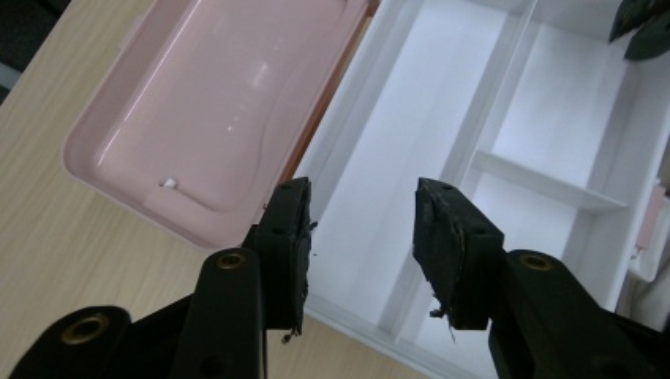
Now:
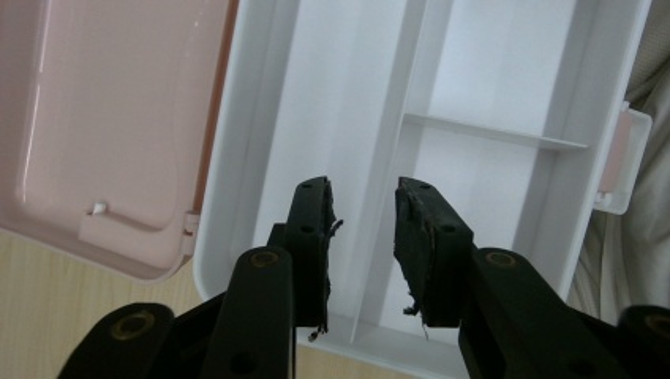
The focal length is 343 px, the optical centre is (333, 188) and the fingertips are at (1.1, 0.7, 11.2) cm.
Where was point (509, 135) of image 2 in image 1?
[558, 187]
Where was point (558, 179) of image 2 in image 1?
[595, 238]
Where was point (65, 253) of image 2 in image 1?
[138, 213]
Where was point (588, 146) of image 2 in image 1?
[627, 205]
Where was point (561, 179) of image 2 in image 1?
[598, 237]
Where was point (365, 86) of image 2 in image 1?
[441, 126]
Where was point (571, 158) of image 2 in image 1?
[609, 218]
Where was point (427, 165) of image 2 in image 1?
[482, 202]
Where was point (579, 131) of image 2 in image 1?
[617, 195]
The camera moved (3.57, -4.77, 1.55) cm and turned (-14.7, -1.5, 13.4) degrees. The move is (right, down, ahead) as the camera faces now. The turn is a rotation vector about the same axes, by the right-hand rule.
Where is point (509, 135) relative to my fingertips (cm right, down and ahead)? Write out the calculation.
Match in image 1: (558, 187)
Lens distortion: small
Without the rotation = (558, 187) rotated by (14.7, 1.5, -13.4) degrees = (567, 39)
Parallax in y = 39 - 135 = -96 px
Pixels from centre = 39 - 188 = -149 px
Depth = (focal length * move down - pixels from centre * move ahead) / parallax = (343 * (-4.77) - (-149) * 1.55) / (-96) = (-1636.11 - (-230.95)) / (-96) = -1405.16 / (-96) = 14.6 cm
Right of the camera = (x - centre x) * depth / focal length = (509 - 333) * 14.6 / 343 = 7.5 cm
Down from the camera = (y - centre y) * depth / focal length = (135 - 188) * 14.6 / 343 = -2.3 cm
From the fingertips = (right, down, depth) - fingertips = (7.5, -2.3, 14.6) - (1.1, 0.7, 11.2) = (6.4, -3.0, 3.4) cm
Between the fingers? no
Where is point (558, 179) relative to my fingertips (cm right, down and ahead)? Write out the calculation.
Match in image 1: (595, 238)
Lens distortion: small
Without the rotation = (595, 238) rotated by (14.7, 1.5, -13.4) degrees = (609, 85)
Parallax in y = 85 - 179 = -94 px
Pixels from centre = 85 - 188 = -103 px
Depth = (focal length * move down - pixels from centre * move ahead) / parallax = (343 * (-4.77) - (-103) * 1.55) / (-94) = (-1636.11 - (-159.65)) / (-94) = -1476.46 / (-94) = 15.7 cm
Right of the camera = (x - centre x) * depth / focal length = (558 - 333) * 15.7 / 343 = 10.3 cm
Down from the camera = (y - centre y) * depth / focal length = (179 - 188) * 15.7 / 343 = -0.4 cm
From the fingertips = (right, down, depth) - fingertips = (10.3, -0.4, 15.7) - (1.1, 0.7, 11.2) = (9.2, -1.1, 4.5) cm
Between the fingers? no
